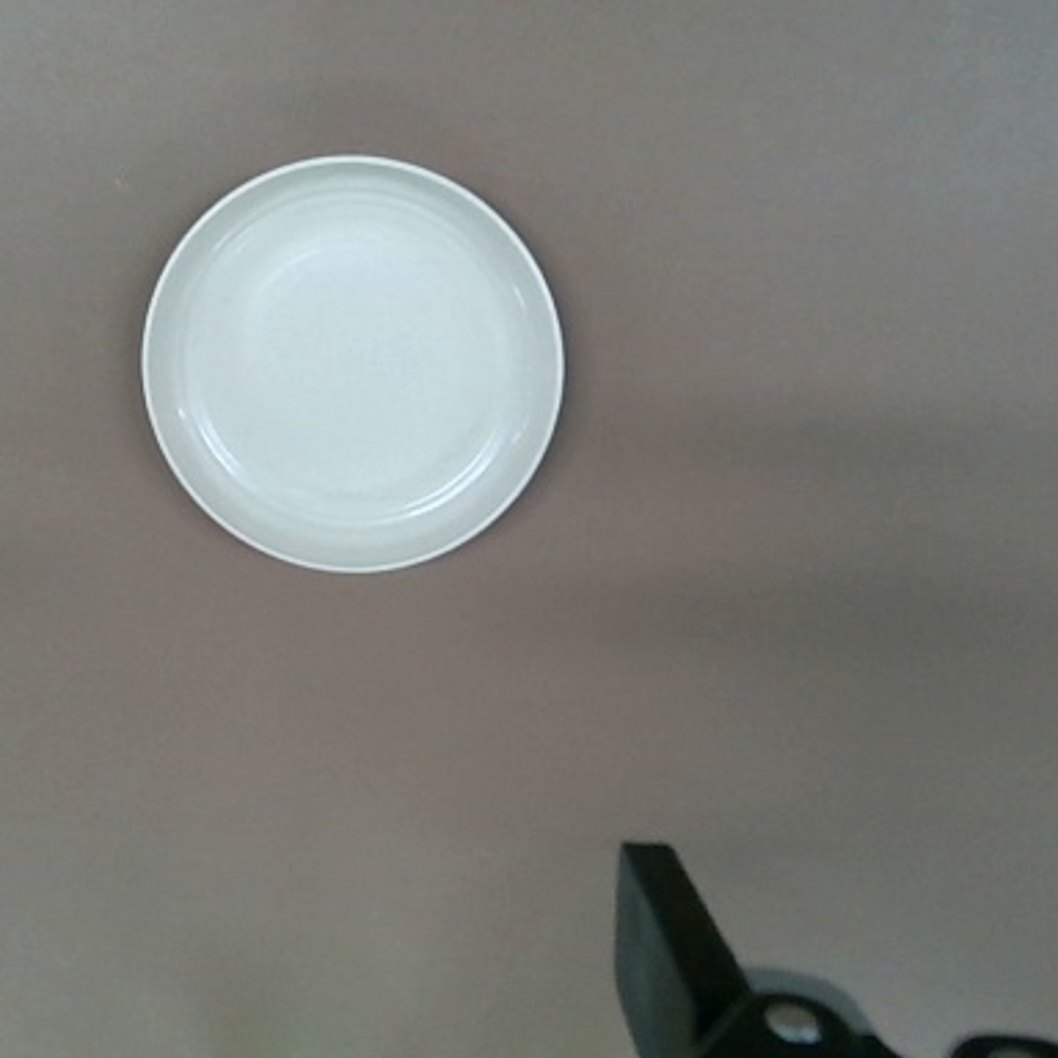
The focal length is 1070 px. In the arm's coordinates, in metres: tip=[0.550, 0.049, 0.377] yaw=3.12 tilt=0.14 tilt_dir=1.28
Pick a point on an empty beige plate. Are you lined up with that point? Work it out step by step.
Empty beige plate: pixel (351, 362)
Where the gripper would land: (383, 408)
Offset right in the image: about -0.015 m
Offset up in the image: about 0.023 m
Image right, in the arm's axes = (cos(yaw), sin(yaw)) = (cos(3.12), sin(3.12)) = (-1.000, 0.022)
Image up, in the arm's axes = (-sin(yaw), cos(yaw)) = (-0.022, -1.000)
Move = offset right * image right + offset up * image up = -0.015 * (-1.000, 0.022) + 0.023 * (-0.022, -1.000) = (0.014, -0.023) m
New position = tip + move = (0.550, 0.049) + (0.014, -0.023) = (0.564, 0.026) m
Distance to move = sqrt(0.014^2 + (-0.023)^2) = 0.027 m
Lined up (within 0.02 m)? 0.027 >= 0.02, so no
